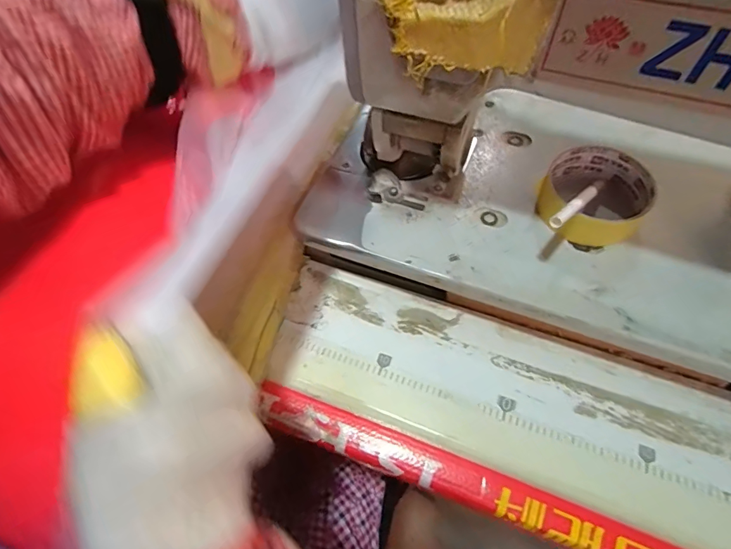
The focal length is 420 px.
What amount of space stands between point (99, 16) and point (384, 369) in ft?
0.948

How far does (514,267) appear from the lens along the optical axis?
324 mm

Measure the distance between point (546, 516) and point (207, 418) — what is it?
9.53 inches

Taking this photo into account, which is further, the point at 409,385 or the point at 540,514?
the point at 409,385

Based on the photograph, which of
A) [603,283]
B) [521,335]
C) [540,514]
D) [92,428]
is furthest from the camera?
[521,335]

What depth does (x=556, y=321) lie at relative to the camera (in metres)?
0.308

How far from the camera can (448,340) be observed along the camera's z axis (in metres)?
0.351

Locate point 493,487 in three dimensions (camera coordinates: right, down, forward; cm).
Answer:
(8.9, 14.8, 28.9)

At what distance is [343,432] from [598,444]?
18.7 centimetres

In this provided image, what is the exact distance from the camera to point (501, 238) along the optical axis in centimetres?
33.9

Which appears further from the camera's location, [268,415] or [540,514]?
[268,415]

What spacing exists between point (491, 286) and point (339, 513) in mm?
282

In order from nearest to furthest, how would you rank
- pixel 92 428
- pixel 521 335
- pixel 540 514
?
pixel 92 428
pixel 540 514
pixel 521 335

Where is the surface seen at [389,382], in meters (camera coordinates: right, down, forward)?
(0.019, 0.087, 0.335)

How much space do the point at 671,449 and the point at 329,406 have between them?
0.252 metres

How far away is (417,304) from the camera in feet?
1.208

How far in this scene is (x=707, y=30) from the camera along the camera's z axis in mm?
186

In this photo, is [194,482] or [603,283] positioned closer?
[194,482]

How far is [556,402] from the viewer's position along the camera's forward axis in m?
0.322

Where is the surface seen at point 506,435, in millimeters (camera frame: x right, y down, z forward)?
(105, 119, 309)

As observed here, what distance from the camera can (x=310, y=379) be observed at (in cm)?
34.0

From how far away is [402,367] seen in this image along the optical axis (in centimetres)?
34.1

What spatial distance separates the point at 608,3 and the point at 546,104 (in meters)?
0.236
